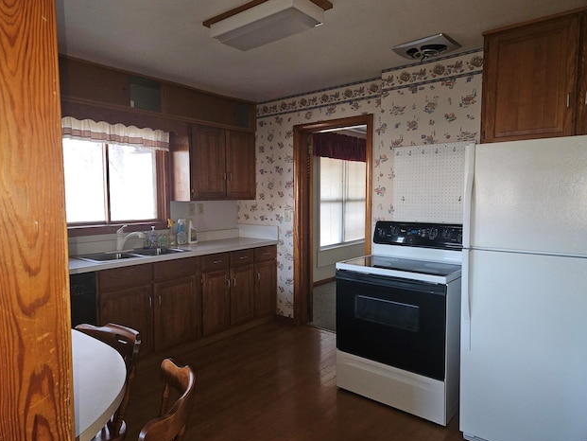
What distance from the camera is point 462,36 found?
2.49 metres

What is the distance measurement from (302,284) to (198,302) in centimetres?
112

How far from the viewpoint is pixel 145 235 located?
3586 millimetres

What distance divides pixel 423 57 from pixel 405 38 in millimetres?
358

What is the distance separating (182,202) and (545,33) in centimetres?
317

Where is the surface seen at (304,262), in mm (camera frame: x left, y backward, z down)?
(-118, -4136, 439)

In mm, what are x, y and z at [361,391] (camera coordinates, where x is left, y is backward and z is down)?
(-456, -2659, 1144)

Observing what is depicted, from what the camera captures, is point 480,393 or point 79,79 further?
point 79,79

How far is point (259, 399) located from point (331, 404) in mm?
477

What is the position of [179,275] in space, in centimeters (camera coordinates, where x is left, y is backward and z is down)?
(95, -329, 46)

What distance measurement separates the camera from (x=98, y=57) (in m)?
2.82

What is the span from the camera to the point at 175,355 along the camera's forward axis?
10.8 feet

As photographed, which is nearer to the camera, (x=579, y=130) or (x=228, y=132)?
(x=579, y=130)

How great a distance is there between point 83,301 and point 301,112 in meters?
2.56

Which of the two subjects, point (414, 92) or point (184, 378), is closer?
point (184, 378)

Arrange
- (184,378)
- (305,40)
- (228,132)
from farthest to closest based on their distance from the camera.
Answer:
1. (228,132)
2. (305,40)
3. (184,378)

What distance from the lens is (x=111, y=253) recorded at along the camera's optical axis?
3308mm

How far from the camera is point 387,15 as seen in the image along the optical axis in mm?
2187

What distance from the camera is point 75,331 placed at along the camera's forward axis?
1.67 meters

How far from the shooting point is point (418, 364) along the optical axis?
2378 millimetres

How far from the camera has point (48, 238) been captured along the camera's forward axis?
518 millimetres

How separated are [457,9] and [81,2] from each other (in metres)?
1.95

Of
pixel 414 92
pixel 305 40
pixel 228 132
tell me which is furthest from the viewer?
pixel 228 132
